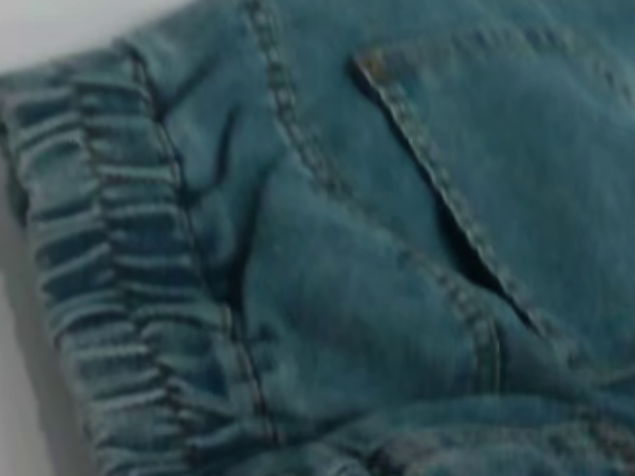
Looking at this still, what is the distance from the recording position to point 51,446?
0.300 m

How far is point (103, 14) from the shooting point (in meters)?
0.374

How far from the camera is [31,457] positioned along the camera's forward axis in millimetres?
295

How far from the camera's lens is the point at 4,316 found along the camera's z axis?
0.309 metres

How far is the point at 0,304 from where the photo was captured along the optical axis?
309mm

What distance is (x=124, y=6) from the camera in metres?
0.380

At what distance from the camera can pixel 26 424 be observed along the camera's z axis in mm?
299
